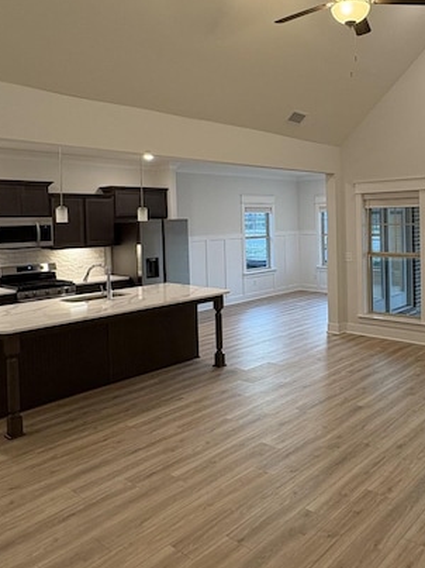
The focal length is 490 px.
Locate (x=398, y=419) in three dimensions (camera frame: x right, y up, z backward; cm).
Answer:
(164, -115, -423)

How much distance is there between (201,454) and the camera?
3.90m

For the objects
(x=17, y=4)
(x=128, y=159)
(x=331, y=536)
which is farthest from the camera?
(x=128, y=159)

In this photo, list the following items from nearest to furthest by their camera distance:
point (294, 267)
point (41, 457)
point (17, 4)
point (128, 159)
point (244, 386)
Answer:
point (17, 4) → point (41, 457) → point (244, 386) → point (128, 159) → point (294, 267)

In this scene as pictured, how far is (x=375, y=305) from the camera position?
288 inches

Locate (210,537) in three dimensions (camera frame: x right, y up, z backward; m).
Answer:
(0.02, -1.37, -2.91)

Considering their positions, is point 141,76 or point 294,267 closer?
point 141,76

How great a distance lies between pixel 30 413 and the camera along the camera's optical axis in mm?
5012

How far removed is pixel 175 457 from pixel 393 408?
2.01 m

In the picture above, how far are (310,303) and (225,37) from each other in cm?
646

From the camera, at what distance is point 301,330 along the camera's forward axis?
7685 millimetres

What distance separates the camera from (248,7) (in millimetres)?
3970

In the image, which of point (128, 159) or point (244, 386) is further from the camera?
point (128, 159)

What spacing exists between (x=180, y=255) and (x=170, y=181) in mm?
1293

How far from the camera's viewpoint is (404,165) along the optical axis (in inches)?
251

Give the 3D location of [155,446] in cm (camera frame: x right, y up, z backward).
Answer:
(-40, -122, -411)

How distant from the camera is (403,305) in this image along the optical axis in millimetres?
7207

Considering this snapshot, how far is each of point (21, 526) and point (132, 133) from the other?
3301 millimetres

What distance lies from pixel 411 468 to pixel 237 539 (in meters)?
1.36

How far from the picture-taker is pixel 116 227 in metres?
8.17

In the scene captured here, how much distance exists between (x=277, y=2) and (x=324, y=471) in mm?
3789

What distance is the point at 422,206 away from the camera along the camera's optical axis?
629 cm

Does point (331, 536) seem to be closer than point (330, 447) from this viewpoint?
Yes
